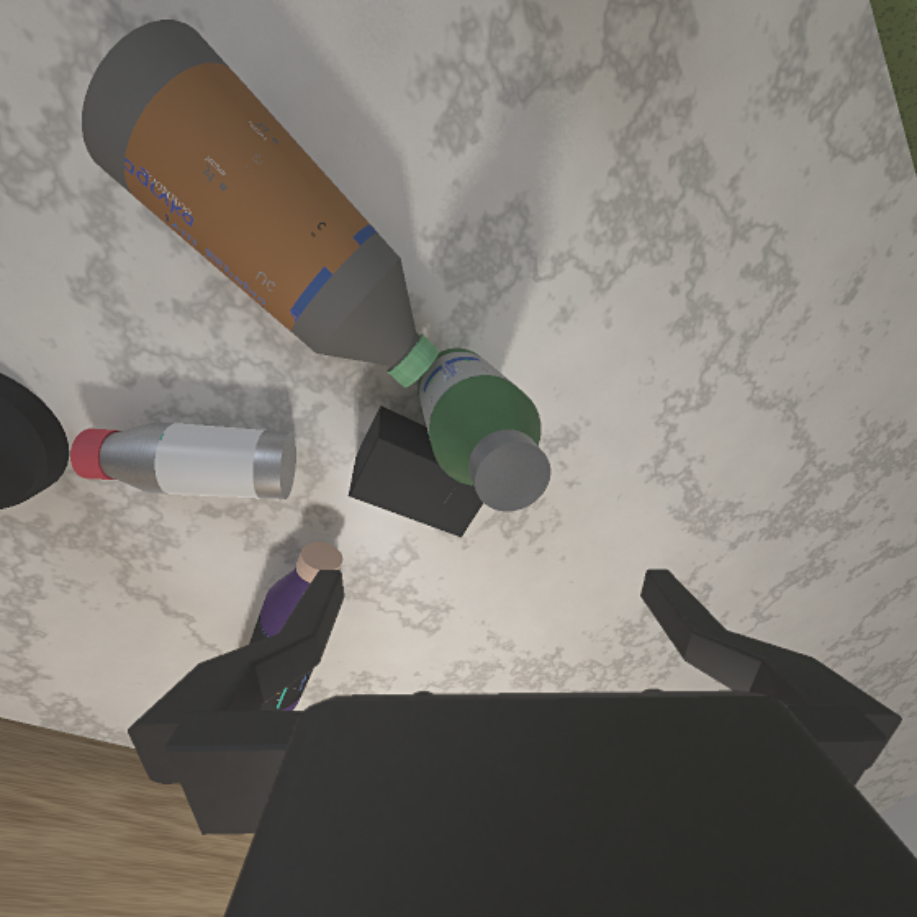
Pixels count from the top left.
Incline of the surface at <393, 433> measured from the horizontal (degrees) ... 90
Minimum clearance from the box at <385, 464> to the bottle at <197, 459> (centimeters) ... 4.1
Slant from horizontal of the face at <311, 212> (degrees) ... 32
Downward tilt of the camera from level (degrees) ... 63
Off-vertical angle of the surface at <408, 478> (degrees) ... 90
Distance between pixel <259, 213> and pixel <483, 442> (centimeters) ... 13.0
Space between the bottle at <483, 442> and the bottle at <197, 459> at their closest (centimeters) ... 8.7
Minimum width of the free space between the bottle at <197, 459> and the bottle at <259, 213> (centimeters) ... 6.0
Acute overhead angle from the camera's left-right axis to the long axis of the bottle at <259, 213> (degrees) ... 46
